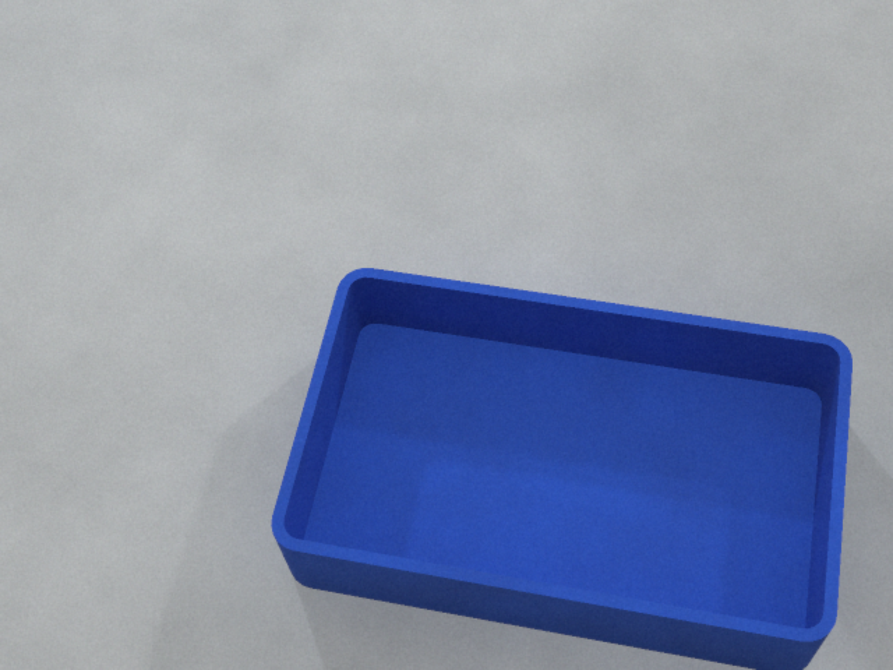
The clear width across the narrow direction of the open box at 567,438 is 7.9 cm.
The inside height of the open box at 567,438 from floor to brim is 2.6 cm.
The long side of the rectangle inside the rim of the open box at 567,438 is 13.6 cm.
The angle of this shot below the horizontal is 60°.
